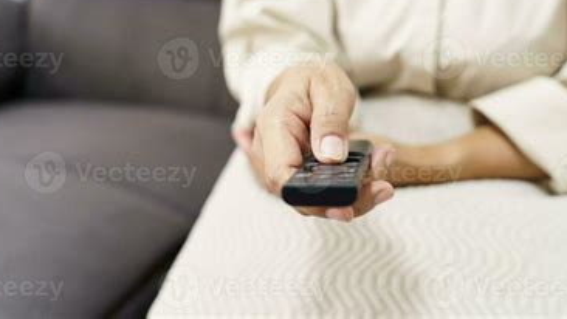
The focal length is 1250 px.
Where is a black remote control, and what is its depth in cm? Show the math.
Position in the image: (329, 180)
Edges: (285, 200), (369, 160)
Size in the image = √((369 − 285)² + (200 − 160)²) = 93 px
Physical size ≈ 5.5 cm
Depth = focal length × physical size / size in the image = 1250 × 5.5 / 93 = 73.9 cm
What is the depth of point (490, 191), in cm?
90.4
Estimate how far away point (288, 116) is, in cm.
85.1
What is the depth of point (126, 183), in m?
1.111
